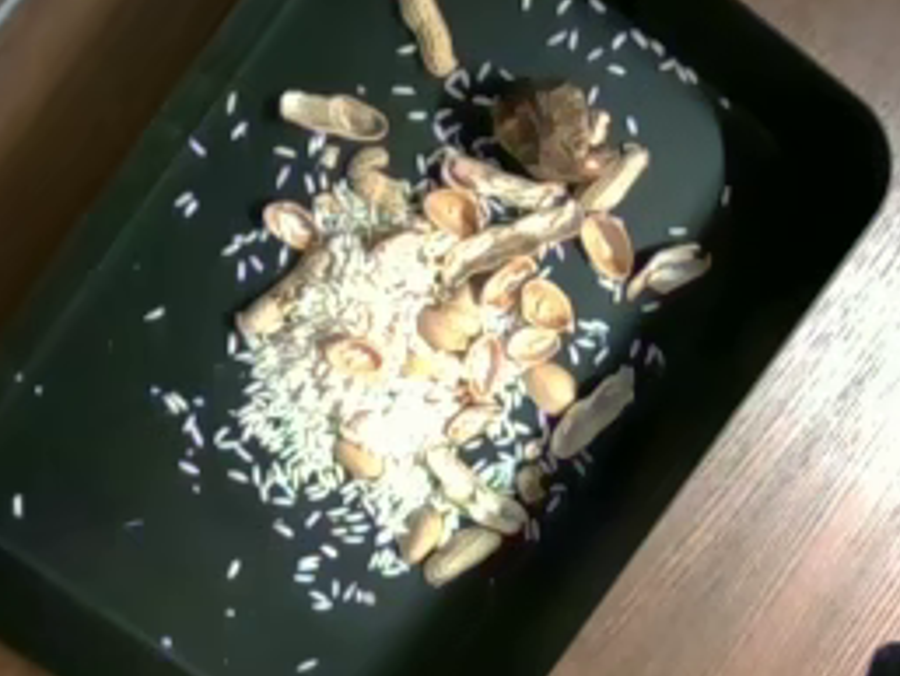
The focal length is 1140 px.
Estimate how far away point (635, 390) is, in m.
0.367
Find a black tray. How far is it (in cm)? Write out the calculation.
Position in the image: (82, 576)
Edge pixels: (137, 145), (656, 515)
Apparent size = √((656 - 137)² + (515 - 145)²) = 637 px
True size ≈ 19.6 cm
Distance from the camera = focal length · true size / apparent size = 1140 · 19.6 / 637 = 35.1 cm
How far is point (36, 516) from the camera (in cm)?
35.5
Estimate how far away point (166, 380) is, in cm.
35.6
